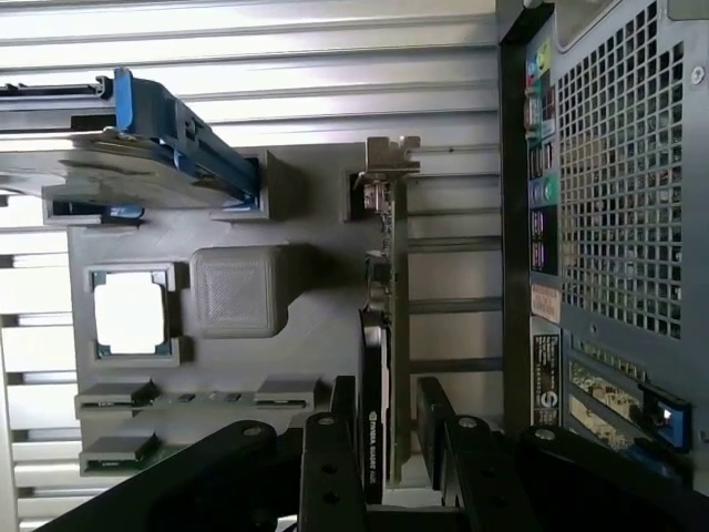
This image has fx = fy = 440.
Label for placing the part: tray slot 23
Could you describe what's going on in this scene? A black gripper reaches toward a grey tray of computer parts, with a thin circuit board seen edge-on between its jaws. A metal computer case with a mesh panel and colourful ports is on the right. Ribbed, silvery metal runs behind everything.
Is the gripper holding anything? Not clearly; a thin board is between its jaws
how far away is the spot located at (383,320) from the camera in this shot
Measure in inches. 8.1
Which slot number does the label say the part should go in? The label says it should go in tray slot 23.
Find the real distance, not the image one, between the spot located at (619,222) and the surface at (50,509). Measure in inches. 15.3
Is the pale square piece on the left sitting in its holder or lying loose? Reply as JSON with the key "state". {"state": "in holder"}
